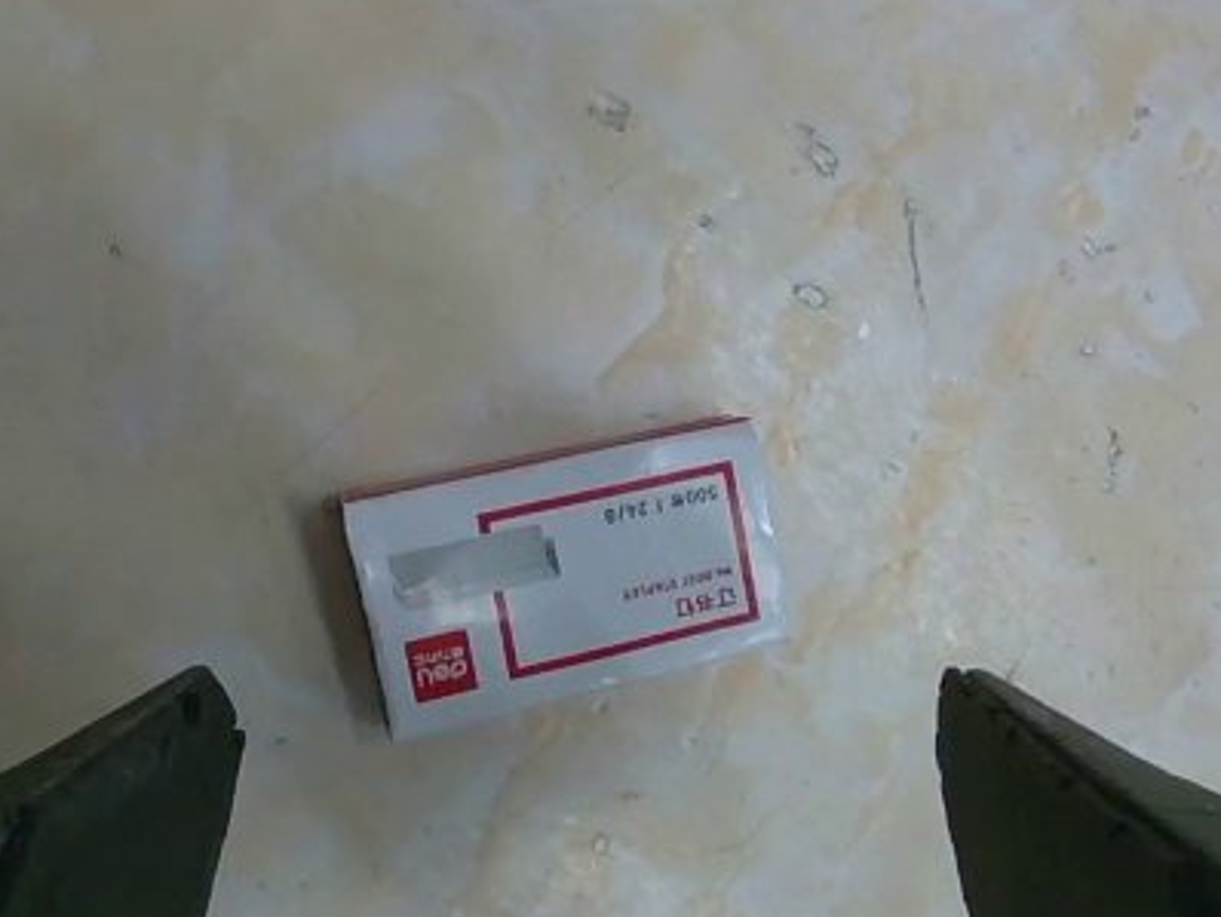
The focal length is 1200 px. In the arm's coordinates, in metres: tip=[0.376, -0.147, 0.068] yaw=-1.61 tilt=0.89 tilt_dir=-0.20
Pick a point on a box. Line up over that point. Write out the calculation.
Box: at (566, 575)
Where the gripper would land: (539, 673)
Gap right in the image ≈ 0.004 m
Gap up in the image ≈ 0.015 m
Image right, in the arm's axes = (cos(yaw), sin(yaw)) = (cos(-1.61), sin(-1.61)) = (-0.039, -0.999)
Image up, in the arm's axes = (-sin(yaw), cos(yaw)) = (0.999, -0.039)
Move = gap right * image right + gap up * image up = 0.004 * (-0.039, -0.999) + 0.015 * (0.999, -0.039) = (0.015, -0.005) m
Goal = tip + move = (0.376, -0.147) + (0.015, -0.005) = (0.391, -0.152) m
Length of the move = sqrt(0.015^2 + (-0.005)^2) = 0.016 m
Lined up before the move (within 0.02 m)? 0.016 < 0.02, so yes
